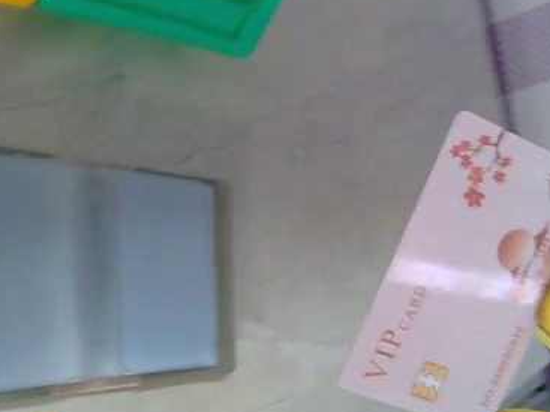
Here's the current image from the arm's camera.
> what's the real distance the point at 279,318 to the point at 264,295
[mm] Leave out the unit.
17
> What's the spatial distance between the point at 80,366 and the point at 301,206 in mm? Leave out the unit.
179
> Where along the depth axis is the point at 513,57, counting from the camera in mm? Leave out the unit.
708
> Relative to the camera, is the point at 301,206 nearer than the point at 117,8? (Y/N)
N
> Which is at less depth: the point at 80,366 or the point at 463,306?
point at 463,306
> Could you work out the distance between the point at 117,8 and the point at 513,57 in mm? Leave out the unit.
577
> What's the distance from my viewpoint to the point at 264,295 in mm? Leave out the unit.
344
